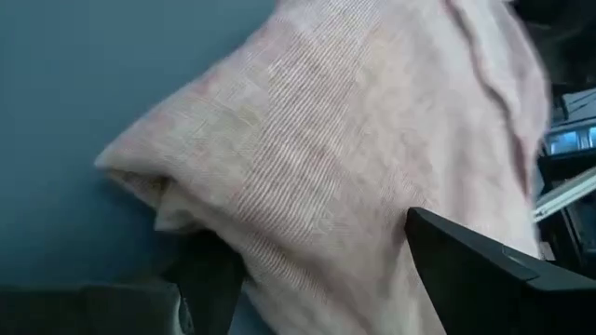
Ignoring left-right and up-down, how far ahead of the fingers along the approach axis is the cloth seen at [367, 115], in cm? 1.3 centimetres
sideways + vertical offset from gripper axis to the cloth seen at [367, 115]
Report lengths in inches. 0.6 inches to the right, then 1.4 inches up
